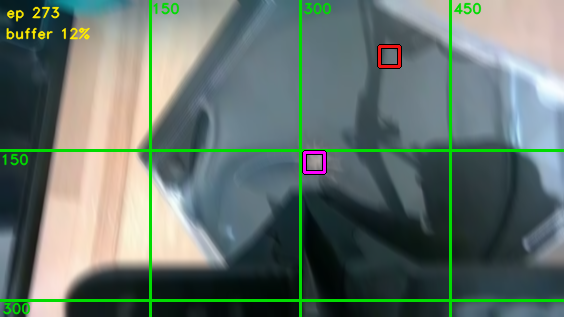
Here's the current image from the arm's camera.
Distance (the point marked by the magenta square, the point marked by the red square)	5.4 cm
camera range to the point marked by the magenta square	13.0 cm
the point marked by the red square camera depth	11.6 cm
